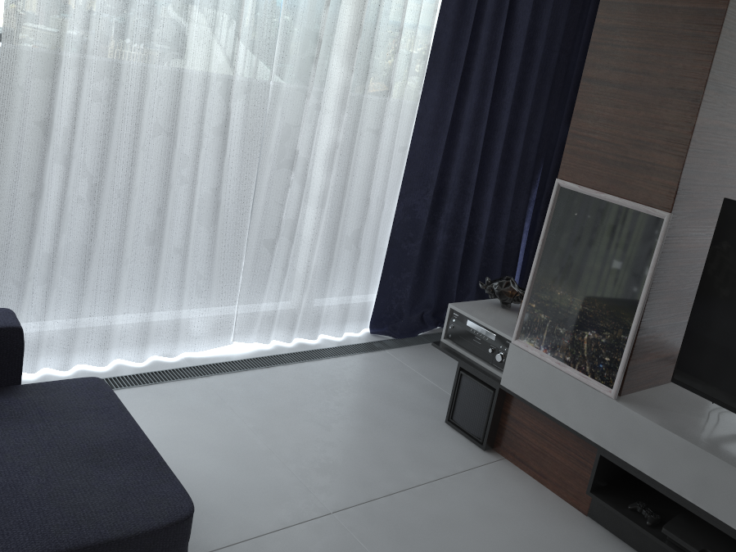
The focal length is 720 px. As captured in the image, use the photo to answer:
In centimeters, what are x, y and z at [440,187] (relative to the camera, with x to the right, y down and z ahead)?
(42, -51, 415)

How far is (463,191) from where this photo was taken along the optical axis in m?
4.21

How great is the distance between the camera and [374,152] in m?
3.72

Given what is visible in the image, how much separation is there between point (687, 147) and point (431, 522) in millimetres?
1572

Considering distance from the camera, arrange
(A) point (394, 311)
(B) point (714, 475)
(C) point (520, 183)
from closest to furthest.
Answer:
(B) point (714, 475)
(A) point (394, 311)
(C) point (520, 183)

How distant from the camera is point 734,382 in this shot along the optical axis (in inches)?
98.4

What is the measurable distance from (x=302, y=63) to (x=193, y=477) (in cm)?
185

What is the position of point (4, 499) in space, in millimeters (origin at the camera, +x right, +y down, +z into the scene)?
(-897, 547, 1863)

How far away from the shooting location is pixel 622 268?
2.62 metres

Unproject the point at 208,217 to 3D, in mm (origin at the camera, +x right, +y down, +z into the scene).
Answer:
(-726, -268, 3295)

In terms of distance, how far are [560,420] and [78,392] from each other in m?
1.75

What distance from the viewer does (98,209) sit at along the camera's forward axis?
296 centimetres

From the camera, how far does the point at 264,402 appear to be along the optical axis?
10.6 feet

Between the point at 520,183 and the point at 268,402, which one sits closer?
the point at 268,402

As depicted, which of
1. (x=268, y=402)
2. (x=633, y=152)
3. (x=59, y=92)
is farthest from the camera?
(x=268, y=402)

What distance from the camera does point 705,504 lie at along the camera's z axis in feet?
7.88

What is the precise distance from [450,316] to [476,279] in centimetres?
119

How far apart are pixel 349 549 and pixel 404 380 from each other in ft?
4.41

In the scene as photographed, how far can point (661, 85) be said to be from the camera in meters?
2.47

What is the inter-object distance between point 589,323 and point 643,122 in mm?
770

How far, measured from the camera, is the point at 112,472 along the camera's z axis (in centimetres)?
208

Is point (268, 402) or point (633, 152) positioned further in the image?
point (268, 402)

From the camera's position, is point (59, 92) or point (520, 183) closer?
point (59, 92)
